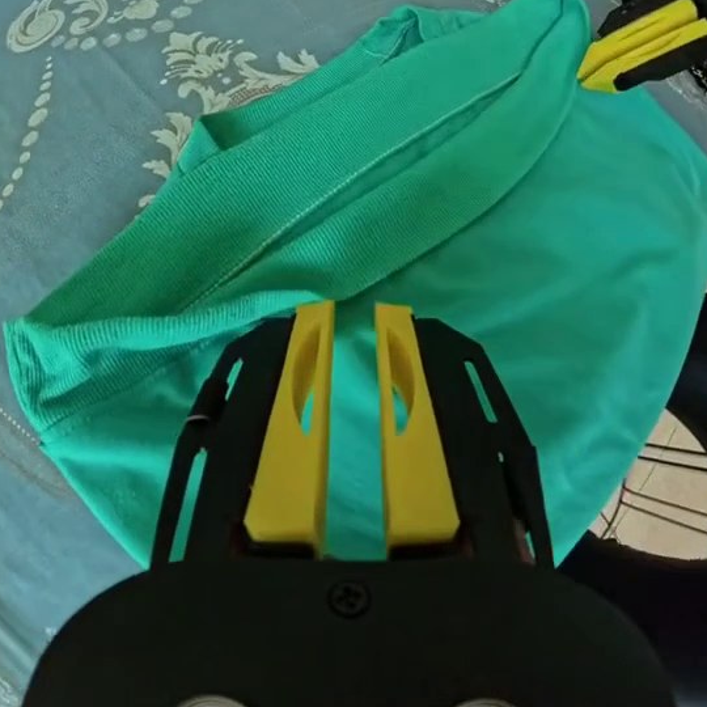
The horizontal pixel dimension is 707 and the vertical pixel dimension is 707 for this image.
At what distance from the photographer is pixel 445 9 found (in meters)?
0.269

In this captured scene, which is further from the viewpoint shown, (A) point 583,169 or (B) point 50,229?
(A) point 583,169

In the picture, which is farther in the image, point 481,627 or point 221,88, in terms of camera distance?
point 221,88

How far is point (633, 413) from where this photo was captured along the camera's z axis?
24.1cm

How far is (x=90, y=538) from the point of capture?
194 millimetres

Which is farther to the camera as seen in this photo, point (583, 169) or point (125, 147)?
point (583, 169)

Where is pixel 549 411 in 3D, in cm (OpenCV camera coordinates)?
(13.6, 4.2, 23.4)

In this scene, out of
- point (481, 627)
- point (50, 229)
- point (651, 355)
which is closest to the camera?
point (481, 627)

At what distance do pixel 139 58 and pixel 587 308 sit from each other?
42.3 cm

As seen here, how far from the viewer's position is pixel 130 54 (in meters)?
0.212

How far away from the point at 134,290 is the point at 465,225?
0.219 meters

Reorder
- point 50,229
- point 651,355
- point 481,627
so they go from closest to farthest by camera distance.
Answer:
point 481,627
point 50,229
point 651,355

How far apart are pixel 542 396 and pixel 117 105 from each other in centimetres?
39.1

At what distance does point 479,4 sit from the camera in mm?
277

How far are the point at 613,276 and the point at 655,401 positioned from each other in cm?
11.0

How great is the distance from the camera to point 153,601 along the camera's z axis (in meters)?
0.047

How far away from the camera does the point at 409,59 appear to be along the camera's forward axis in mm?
232

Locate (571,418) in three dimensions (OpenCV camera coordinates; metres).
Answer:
(0.156, 0.049, 0.236)

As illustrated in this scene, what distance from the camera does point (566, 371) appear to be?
0.791 feet

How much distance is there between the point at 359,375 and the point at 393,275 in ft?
0.217

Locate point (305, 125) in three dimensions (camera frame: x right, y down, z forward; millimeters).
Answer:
(-32, -153, 216)

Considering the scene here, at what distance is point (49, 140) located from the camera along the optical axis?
19.9 centimetres

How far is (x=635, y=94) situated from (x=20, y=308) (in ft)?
2.043
